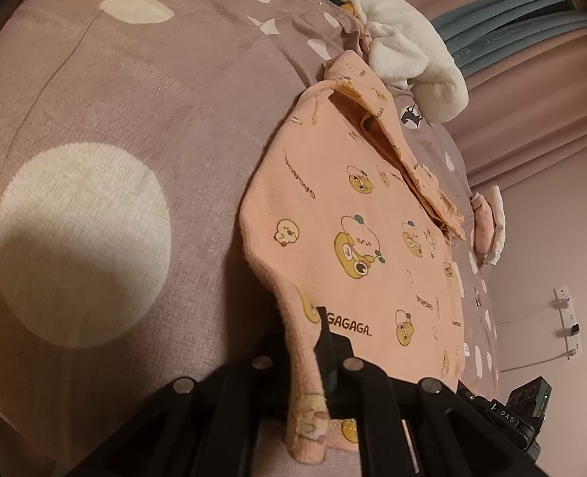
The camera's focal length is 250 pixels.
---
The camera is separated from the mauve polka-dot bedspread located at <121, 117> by 2.8 inches.
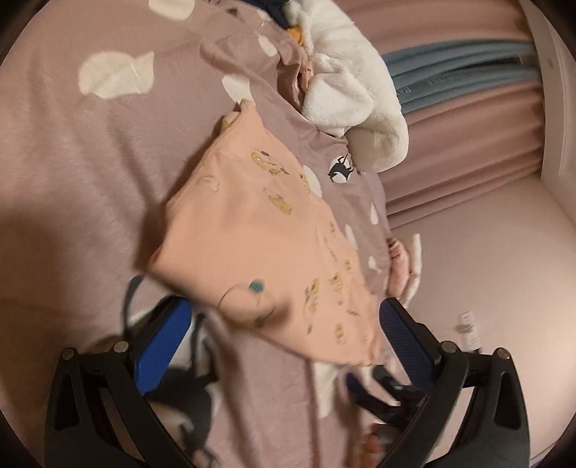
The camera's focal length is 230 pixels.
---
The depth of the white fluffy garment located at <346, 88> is 14.6 inches.
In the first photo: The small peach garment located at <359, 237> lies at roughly 5.8 inches from the camera.
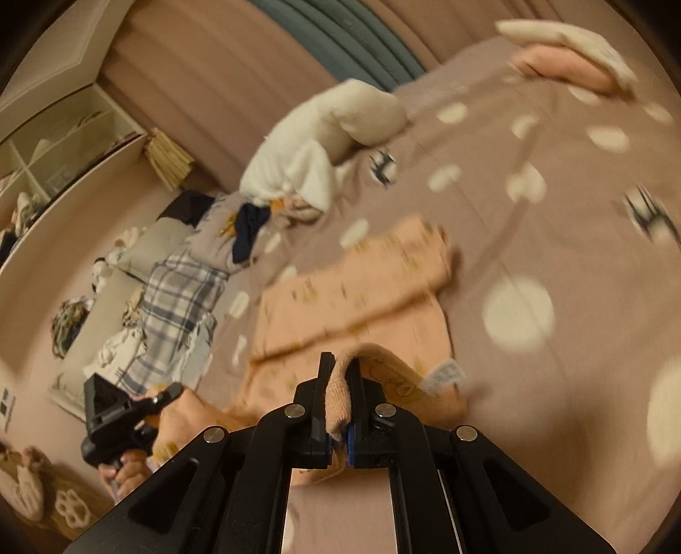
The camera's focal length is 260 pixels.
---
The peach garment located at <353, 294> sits 12.7 inches from the camera.
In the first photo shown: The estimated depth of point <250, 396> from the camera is 2.3 inches.
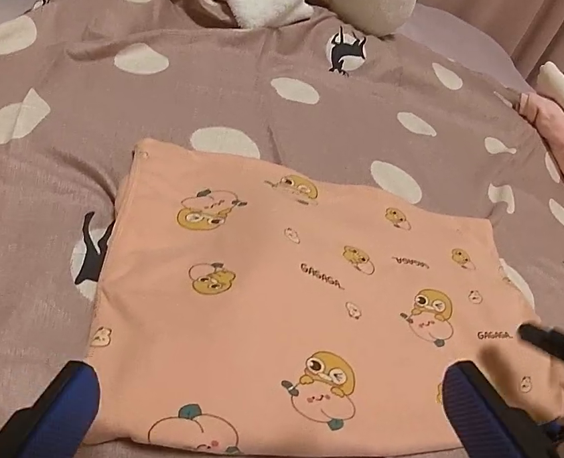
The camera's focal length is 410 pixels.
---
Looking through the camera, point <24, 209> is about 8.8 inches away.
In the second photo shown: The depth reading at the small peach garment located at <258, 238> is 5.0 inches.
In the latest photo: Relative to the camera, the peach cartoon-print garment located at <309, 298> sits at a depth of 9.8 inches.
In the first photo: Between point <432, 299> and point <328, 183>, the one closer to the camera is point <328, 183>.
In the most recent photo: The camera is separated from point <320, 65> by 22.4 inches.
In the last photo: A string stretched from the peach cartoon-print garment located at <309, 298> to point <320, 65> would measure 16.9 inches.
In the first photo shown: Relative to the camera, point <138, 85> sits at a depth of 3.2 inches.
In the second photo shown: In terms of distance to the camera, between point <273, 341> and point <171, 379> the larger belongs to point <273, 341>.
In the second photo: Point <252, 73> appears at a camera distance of 9.7 inches.
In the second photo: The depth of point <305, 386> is 6.1 inches.
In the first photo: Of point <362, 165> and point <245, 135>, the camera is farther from point <362, 165>.
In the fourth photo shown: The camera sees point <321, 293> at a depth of 10.0 inches.
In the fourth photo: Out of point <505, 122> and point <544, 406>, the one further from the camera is point <505, 122>.
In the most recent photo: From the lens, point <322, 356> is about 8.7 inches away.
